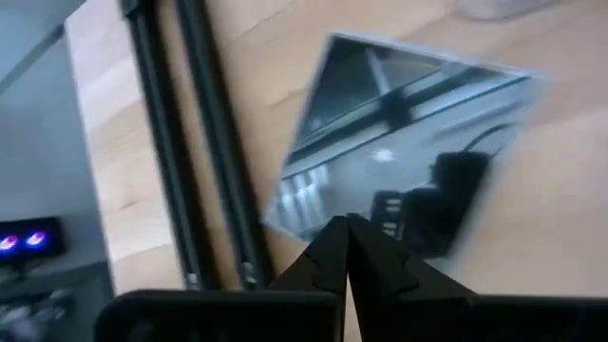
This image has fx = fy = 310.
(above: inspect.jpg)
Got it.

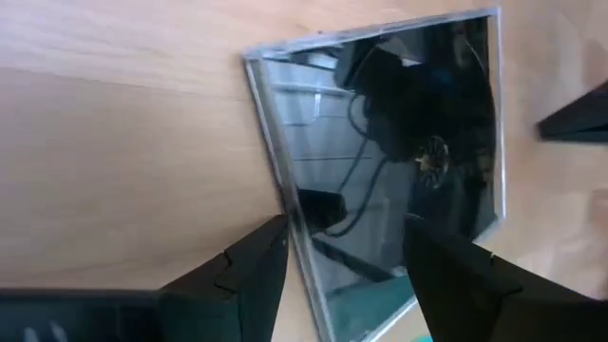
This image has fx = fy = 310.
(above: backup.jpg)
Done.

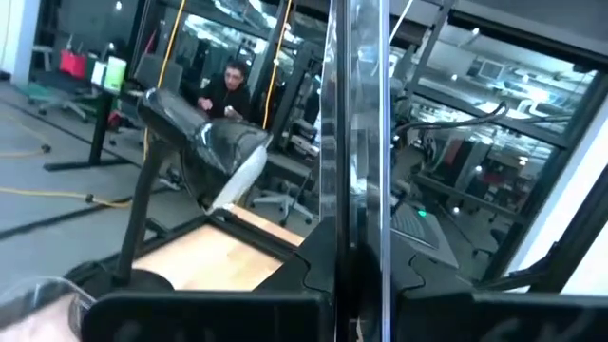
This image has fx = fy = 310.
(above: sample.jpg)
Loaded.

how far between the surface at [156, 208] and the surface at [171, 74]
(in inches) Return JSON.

{"result_in": 63.7}

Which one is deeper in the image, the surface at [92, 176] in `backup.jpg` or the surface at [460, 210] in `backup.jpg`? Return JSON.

{"result": "surface at [460, 210] in `backup.jpg`"}

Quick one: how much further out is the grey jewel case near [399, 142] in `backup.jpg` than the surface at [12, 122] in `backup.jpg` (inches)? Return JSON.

{"result_in": 2.8}

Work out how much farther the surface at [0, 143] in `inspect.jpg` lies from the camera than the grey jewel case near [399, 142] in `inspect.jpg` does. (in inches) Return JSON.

{"result_in": 72.1}

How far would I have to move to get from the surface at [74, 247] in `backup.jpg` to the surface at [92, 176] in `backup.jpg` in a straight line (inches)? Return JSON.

{"result_in": 0.7}

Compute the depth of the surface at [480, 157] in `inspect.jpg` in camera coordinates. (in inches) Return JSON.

{"result_in": 6.9}

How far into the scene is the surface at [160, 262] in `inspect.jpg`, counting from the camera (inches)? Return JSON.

{"result_in": 10.4}

